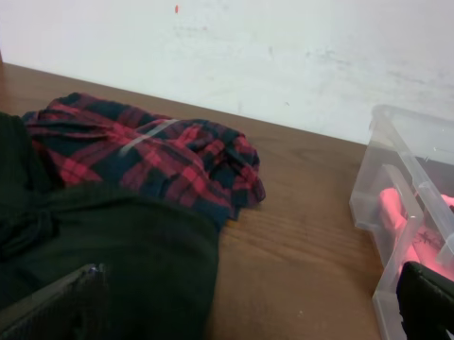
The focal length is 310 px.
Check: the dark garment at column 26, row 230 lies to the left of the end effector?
yes

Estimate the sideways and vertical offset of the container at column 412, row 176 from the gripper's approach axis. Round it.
14cm right and 4cm down

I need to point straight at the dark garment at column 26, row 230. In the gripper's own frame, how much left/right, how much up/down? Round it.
15cm left and 6cm down

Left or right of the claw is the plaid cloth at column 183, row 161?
left

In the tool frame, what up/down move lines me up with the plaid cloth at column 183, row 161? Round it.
6cm down

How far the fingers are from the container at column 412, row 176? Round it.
21cm

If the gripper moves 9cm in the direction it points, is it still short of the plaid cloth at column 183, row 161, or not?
yes

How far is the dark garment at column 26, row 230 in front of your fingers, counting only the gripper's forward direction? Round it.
10cm

